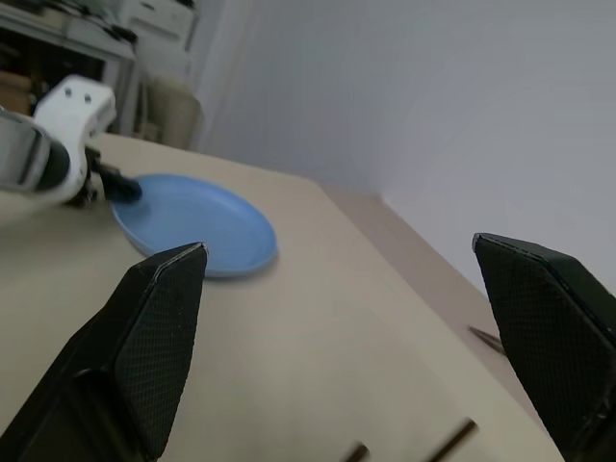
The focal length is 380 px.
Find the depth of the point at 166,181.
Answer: 49.5 cm
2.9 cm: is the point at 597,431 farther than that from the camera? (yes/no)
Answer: yes
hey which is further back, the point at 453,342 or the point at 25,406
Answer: the point at 453,342
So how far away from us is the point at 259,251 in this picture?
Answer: 45.9 cm
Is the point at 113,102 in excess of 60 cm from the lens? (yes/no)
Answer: no
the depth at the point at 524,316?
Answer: 8.0 cm
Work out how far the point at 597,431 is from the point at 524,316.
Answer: 2.3 cm
